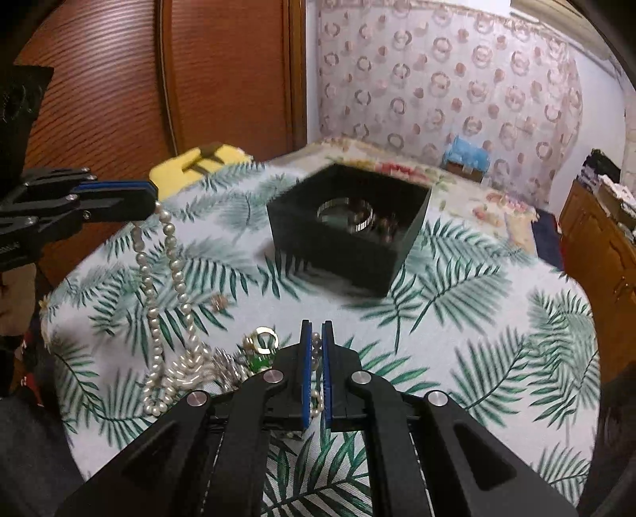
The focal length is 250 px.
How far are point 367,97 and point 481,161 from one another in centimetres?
107.3

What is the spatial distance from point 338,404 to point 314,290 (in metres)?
0.149

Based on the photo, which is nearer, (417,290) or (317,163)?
(417,290)

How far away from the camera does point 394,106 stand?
1.625 meters

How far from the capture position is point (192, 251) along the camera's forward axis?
0.855 feet

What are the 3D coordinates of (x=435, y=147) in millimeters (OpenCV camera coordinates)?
(970, -990, 1668)

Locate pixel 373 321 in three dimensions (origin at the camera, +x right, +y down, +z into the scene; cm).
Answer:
(4.6, 4.3, 19.2)

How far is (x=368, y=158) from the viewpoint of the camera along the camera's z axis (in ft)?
3.996

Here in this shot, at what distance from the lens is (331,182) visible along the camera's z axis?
0.968 feet

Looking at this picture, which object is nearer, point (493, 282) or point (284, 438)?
point (284, 438)

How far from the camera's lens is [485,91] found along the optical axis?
3.702 ft

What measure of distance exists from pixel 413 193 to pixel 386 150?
1976 millimetres

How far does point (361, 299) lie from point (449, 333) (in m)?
0.082

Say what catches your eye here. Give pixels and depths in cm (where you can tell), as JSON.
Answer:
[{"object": "gold ring", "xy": [264, 342]}, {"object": "silver bangle", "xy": [346, 215]}, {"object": "black open box", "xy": [350, 255], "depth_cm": 19.8}]

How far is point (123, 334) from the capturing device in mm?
178

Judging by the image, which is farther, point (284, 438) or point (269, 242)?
point (269, 242)

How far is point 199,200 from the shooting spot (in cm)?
35.2

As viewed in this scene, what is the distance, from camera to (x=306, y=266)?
0.238m
